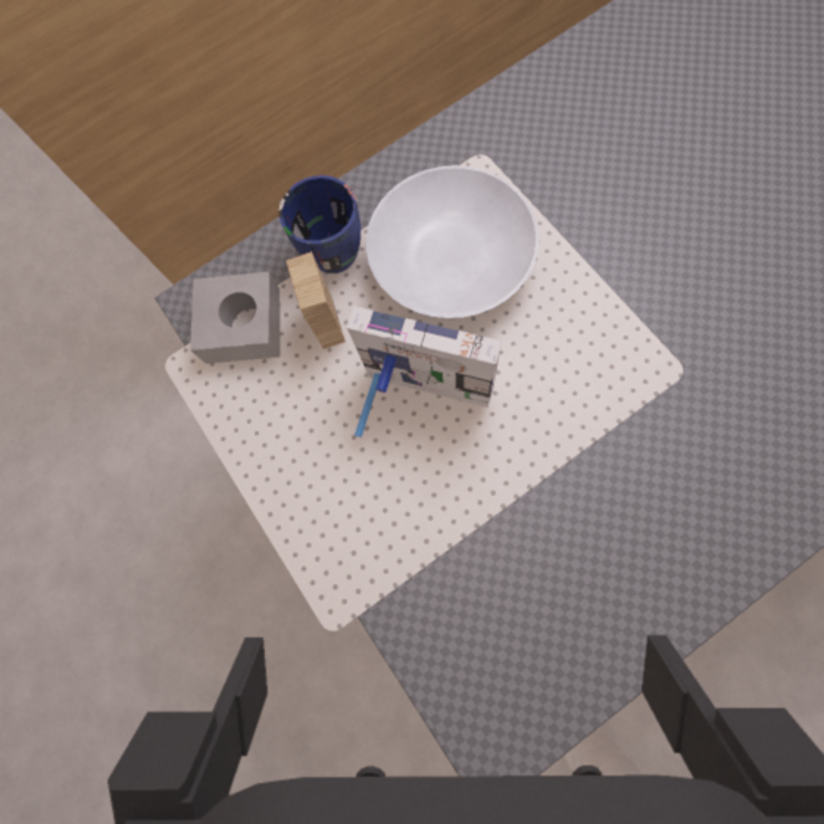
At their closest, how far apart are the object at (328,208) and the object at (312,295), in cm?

1.7

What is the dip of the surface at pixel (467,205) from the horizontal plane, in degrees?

36

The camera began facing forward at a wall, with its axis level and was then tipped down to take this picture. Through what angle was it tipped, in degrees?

73

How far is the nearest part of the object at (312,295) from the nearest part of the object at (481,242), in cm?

4.9

